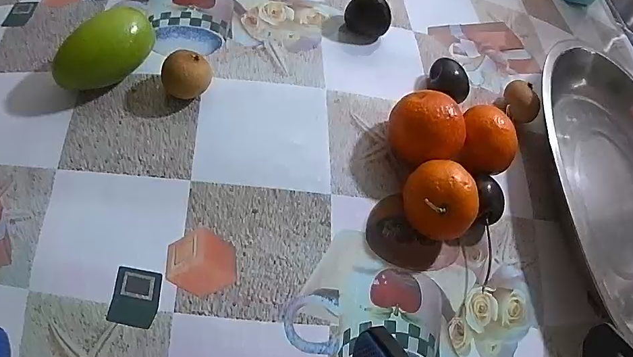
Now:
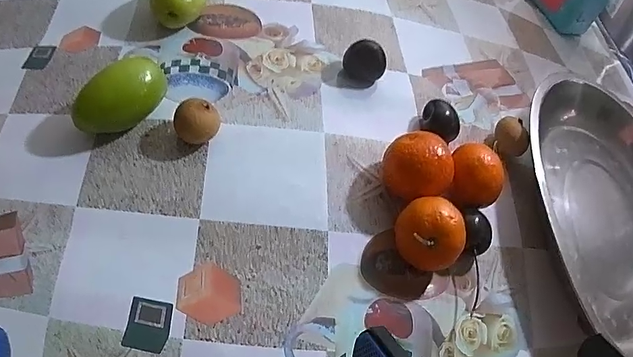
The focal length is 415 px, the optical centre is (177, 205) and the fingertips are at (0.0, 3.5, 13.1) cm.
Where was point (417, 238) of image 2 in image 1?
[428, 204]
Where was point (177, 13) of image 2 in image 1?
out of view
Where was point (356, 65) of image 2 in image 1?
[359, 20]
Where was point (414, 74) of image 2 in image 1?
[420, 32]
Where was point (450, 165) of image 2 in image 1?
[462, 126]
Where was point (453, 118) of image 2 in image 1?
[462, 78]
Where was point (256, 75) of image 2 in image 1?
[251, 28]
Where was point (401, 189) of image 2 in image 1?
[408, 151]
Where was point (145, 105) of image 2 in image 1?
[131, 58]
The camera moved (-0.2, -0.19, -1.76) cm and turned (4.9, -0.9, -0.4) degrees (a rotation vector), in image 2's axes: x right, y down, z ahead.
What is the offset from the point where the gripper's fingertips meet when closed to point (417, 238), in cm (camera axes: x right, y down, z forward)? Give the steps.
Same point in image 1: (428, 204)
Lens distortion: significant, but it mostly cancels in the depth
With the camera's turn undone = (428, 204) rotated by (-4.9, 0.9, 0.4) degrees = (438, 242)
Shift in x = 438 − 417 = 21 px
Pixels from centre = 438 − 177 = 261 px
Depth = (focal length × move right − pixels from centre × move ahead) / shift = (415 × (-0.2) − 261 × (-1.76)) / 21 = (-83 − (-459.36)) / 21 = 376.36 / 21 = 17.9 cm
Right of the camera ≈ 11.8 cm
Down from the camera ≈ 1.6 cm
From the fingertips = (right, down, depth) − fingertips = (11.8, 1.6, 17.9) − (0.0, 3.5, 13.1) = (11.8, -1.9, 4.8) cm
Would the fingertips close on that exact spot? no
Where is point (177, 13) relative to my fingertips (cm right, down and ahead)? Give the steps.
Same point in image 1: out of view, so can't triangulate
Depth ≈ 25.3 cm
Right of the camera ≈ 0.0 cm
Down from the camera ≈ -12.6 cm
From the fingertips = (right, down, depth) − fingertips = (0.0, -12.6, 25.3) − (0.0, 3.5, 13.1) = (0.0, -16.1, 12.2) cm
Would the fingertips close on that exact spot? no
